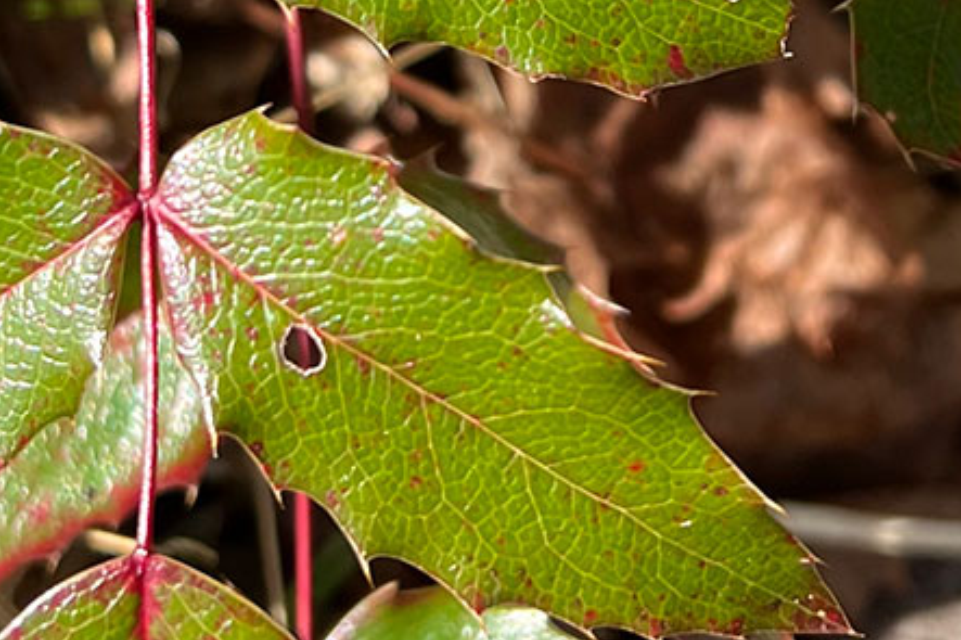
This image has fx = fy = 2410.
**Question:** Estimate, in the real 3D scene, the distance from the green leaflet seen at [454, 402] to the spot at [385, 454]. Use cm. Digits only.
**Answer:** 0.7

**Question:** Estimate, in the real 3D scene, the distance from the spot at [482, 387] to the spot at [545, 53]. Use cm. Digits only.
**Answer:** 2.5

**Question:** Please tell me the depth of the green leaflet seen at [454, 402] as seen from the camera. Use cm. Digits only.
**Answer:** 18.7

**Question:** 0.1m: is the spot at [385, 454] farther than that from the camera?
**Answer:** yes

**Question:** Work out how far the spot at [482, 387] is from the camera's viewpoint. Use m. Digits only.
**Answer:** 0.186

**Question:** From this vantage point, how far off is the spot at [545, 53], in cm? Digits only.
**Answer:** 17.9

